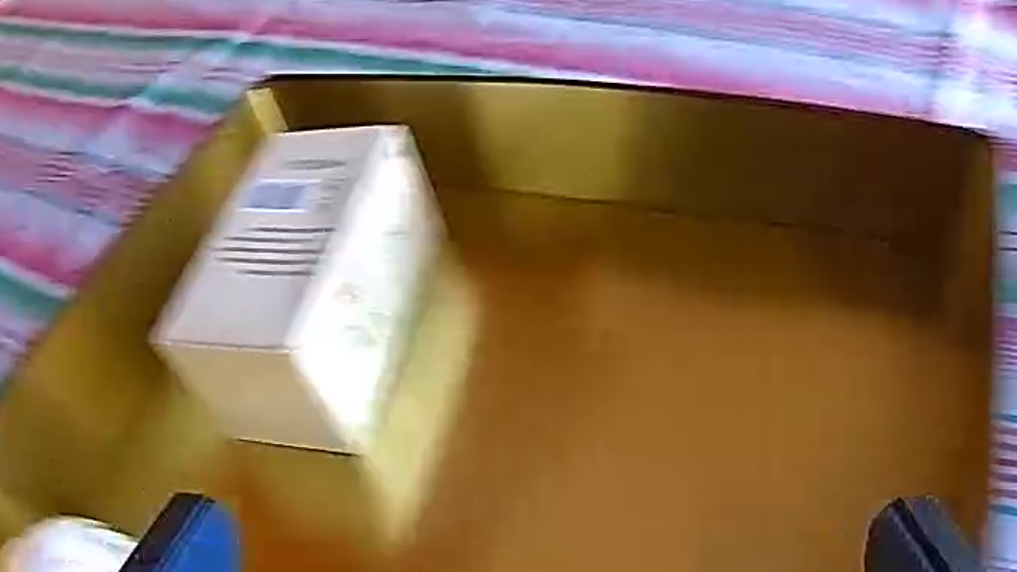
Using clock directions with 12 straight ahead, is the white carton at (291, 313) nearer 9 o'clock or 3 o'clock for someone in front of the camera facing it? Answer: 3 o'clock
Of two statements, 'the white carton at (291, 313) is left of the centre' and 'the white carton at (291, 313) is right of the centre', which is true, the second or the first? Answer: the first
